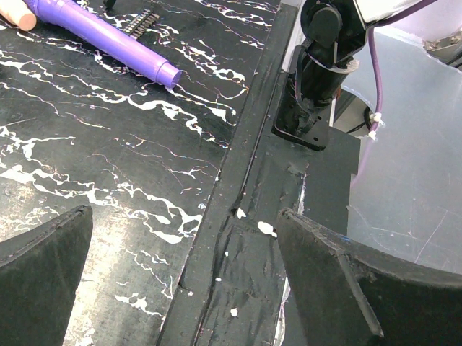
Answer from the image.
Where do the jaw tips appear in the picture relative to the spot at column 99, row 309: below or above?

above

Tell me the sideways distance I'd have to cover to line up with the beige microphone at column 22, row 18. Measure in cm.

left by 20.9 cm

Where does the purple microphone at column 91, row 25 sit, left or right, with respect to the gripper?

left

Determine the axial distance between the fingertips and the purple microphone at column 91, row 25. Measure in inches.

12.3 in

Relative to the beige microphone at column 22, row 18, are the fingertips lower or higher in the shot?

lower

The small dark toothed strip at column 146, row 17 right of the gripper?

no

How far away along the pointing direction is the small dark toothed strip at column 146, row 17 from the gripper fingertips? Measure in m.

0.396 m

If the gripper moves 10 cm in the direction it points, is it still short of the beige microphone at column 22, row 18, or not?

yes

